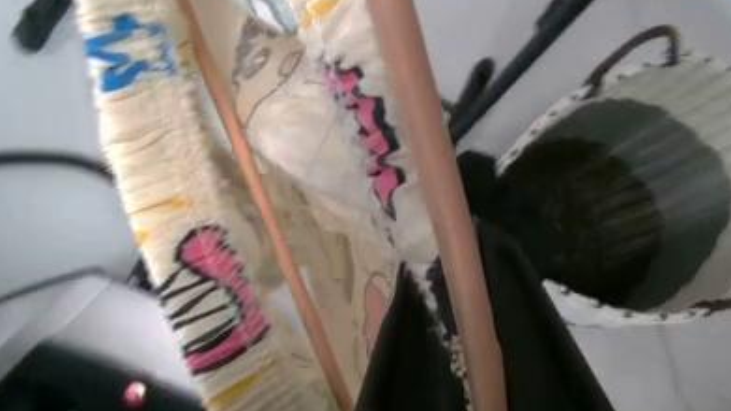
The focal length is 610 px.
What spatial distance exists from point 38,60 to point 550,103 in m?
0.95

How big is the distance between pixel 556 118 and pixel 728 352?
2.607ft

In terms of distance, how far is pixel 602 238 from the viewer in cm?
114.7

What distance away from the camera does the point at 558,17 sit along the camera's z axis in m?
0.70

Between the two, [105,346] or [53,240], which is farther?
[53,240]

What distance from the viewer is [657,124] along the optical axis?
953 millimetres

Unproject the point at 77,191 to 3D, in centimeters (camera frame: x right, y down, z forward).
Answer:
(-48.1, -2.1, 105.5)

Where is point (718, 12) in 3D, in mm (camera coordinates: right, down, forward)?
(806, -441, 1359)

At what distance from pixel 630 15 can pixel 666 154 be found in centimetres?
46.8

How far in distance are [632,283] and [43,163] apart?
102.6cm

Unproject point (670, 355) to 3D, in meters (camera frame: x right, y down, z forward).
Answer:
(0.615, 0.303, 1.160)

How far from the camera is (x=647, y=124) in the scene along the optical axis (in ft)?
3.15

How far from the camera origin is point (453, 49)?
1.23 metres

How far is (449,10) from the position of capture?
4.087 feet

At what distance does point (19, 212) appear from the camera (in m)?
1.03

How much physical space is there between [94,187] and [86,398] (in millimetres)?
415

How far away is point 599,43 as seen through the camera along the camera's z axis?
129.2cm

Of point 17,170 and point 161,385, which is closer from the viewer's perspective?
point 161,385

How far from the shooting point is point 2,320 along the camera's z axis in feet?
2.54

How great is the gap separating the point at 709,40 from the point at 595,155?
0.52 m
